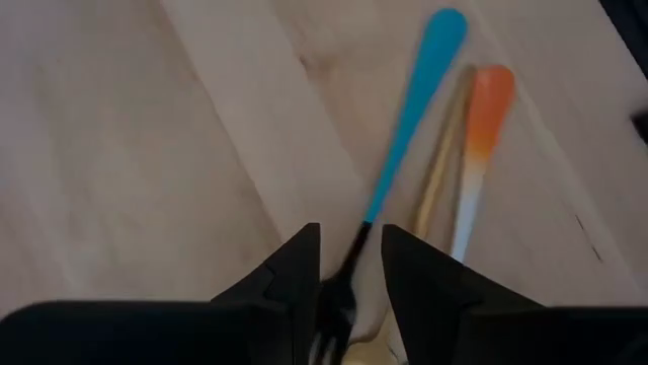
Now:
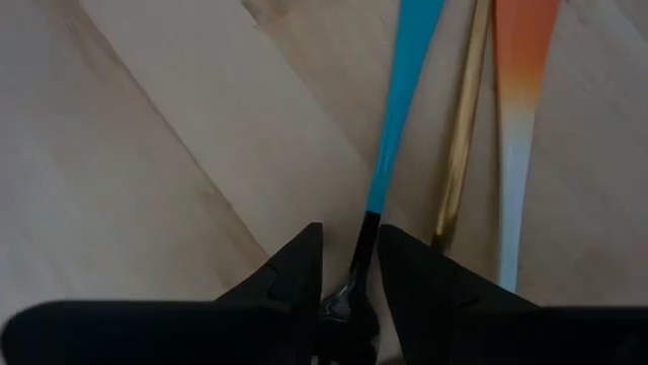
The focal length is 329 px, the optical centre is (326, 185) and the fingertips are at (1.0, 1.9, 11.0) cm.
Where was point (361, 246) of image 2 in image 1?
[356, 245]
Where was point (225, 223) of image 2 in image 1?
[254, 213]
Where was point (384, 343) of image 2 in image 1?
[360, 317]
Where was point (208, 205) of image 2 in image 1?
[243, 198]
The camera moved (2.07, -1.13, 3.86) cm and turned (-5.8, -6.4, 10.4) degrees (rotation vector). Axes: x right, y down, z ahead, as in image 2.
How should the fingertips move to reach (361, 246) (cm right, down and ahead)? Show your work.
Match in image 1: (356, 245)
Lens distortion: small
Without the rotation = (356, 245) rotated by (5.8, 6.4, -10.4) degrees = (400, 202)
Disparity in y = 202 - 246 = -44 px
Pixels from centre = 202 - 185 = 17 px
Depth = (focal length * move down - pixels from centre * move ahead) / disparity = (329 * (-1.13) - 17 * 3.86) / (-44) = (-371.77 - 65.62) / (-44) = -437.39 / (-44) = 9.9 cm
Right of the camera = (x - centre x) * depth / focal length = (361 - 326) * 9.9 / 329 = 1.1 cm
Down from the camera = (y - centre y) * depth / focal length = (246 - 185) * 9.9 / 329 = 1.8 cm
From the fingertips = (right, down, depth) - fingertips = (1.1, 1.8, 9.9) - (1.0, 1.9, 11.0) = (0.1, -0.1, -1.1) cm
Between the fingers? yes
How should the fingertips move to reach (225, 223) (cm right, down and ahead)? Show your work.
Match in image 1: (254, 213)
Lens distortion: small
Without the rotation = (254, 213) rotated by (5.8, 6.4, -10.4) degrees = (295, 189)
Disparity in x = 295 - 225 = 70 px
Pixels from centre = 295 - 326 = -31 px
Depth = (focal length * move right - pixels from centre * move ahead) / disparity = (329 * 2.07 - (-31) * 3.86) / 70 = (681.03 - (-119.66)) / 70 = 800.69 / 70 = 11.4 cm
Right of the camera = (x - centre x) * depth / focal length = (225 - 326) * 11.4 / 329 = -3.5 cm
Down from the camera = (y - centre y) * depth / focal length = (223 - 185) * 11.4 / 329 = 1.3 cm
From the fingertips = (right, down, depth) - fingertips = (-3.5, 1.3, 11.4) - (1.0, 1.9, 11.0) = (-4.5, -0.6, 0.4) cm
Between the fingers? maybe
